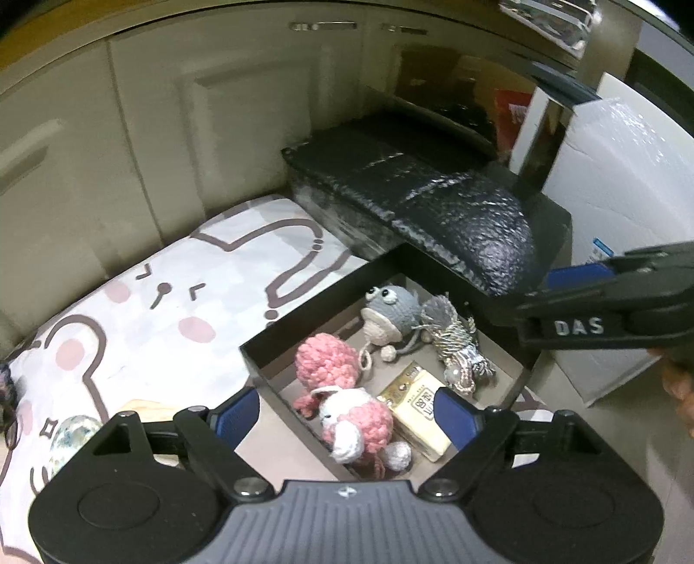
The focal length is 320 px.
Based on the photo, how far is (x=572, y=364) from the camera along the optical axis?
0.48m

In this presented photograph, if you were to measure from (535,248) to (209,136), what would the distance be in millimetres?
412

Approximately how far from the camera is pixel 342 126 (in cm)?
43.8

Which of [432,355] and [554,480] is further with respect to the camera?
[432,355]

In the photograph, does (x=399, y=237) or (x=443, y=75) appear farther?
(x=443, y=75)

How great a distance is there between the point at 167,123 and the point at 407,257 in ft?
1.03

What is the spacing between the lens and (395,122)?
1.477 feet

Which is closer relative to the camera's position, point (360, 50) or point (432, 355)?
point (432, 355)

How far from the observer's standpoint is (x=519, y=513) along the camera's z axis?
4.8 cm

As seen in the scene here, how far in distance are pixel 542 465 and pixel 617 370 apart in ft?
1.70

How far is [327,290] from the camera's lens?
276mm

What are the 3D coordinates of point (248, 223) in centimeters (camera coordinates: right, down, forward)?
(-13.5, -12.8, 41.1)

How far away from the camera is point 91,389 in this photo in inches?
10.23

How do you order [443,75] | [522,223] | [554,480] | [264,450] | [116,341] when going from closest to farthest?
[554,480] < [264,450] < [116,341] < [522,223] < [443,75]

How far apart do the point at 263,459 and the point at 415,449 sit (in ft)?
0.42

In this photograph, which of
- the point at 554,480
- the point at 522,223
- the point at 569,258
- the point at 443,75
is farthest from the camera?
the point at 443,75

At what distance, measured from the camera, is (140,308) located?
0.32 meters

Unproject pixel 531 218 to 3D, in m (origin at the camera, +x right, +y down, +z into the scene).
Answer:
(0.231, -0.126, 0.349)

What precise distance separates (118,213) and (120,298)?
0.343 feet

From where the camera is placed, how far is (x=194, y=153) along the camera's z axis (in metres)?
0.33

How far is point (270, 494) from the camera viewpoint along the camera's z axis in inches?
2.39

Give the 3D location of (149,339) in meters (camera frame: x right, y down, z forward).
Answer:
(-0.215, 0.023, 0.304)

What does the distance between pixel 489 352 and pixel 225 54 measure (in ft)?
1.45
